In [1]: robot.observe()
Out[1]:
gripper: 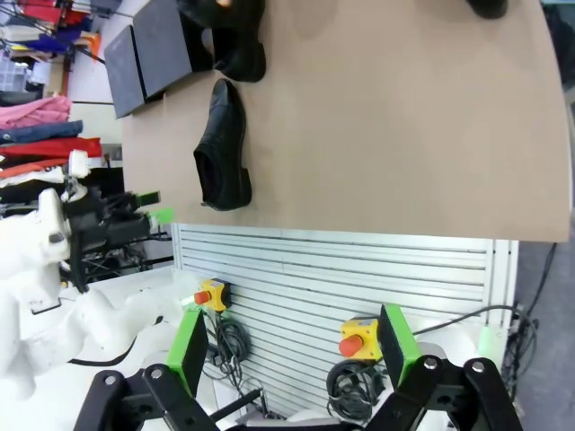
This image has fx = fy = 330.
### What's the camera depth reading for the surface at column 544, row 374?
100.5cm

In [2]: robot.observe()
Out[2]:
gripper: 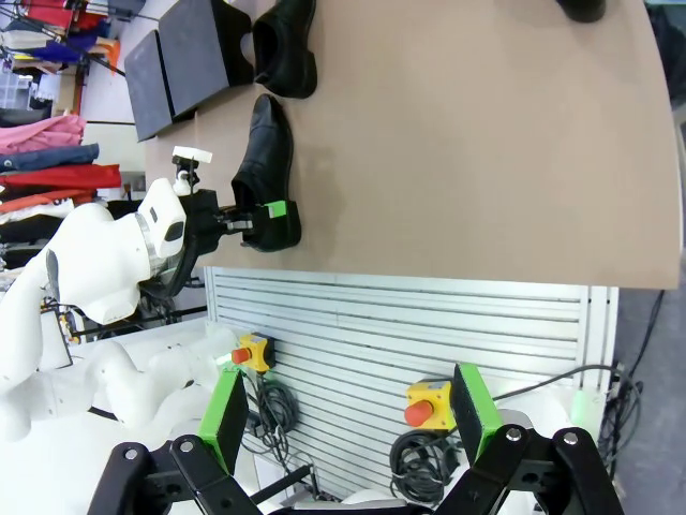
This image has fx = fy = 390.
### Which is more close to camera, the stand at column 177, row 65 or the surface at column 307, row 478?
The stand at column 177, row 65

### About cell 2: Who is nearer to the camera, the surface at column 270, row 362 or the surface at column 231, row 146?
The surface at column 231, row 146

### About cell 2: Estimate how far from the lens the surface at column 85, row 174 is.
166.5cm

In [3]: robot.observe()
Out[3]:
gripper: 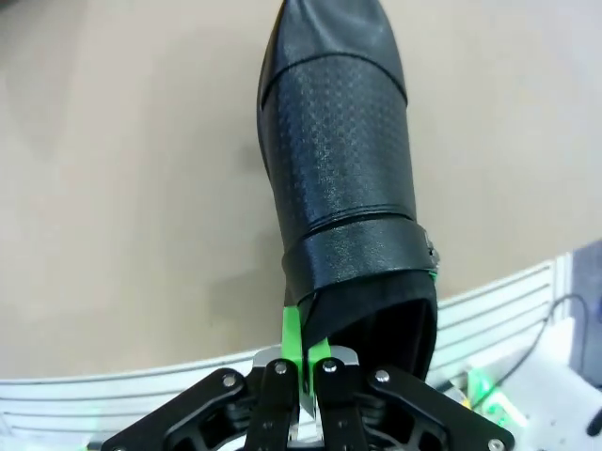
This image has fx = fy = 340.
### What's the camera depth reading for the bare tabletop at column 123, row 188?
21.6cm

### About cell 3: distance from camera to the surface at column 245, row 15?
20.9cm

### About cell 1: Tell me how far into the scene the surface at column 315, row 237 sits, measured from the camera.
73.6cm

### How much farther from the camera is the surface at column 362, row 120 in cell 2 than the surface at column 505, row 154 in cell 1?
18.9cm

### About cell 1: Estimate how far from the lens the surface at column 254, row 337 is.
92.5cm

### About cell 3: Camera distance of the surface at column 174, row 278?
23.0cm

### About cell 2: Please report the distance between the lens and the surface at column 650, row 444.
100.2cm

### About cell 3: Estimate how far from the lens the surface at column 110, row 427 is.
38.7cm

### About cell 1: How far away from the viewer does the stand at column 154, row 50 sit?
68.7cm

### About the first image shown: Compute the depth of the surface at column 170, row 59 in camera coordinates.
66.1cm

